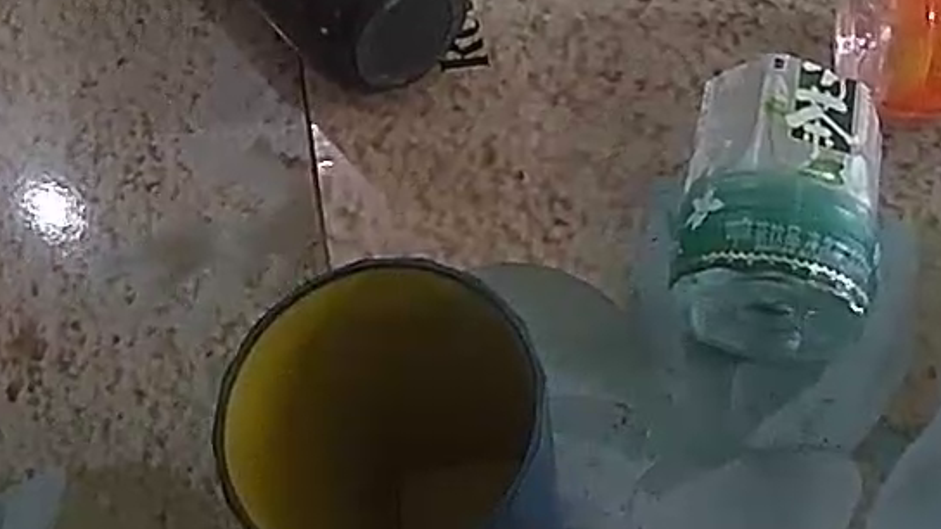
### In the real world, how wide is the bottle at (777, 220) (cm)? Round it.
6

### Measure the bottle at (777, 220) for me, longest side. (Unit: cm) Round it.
10

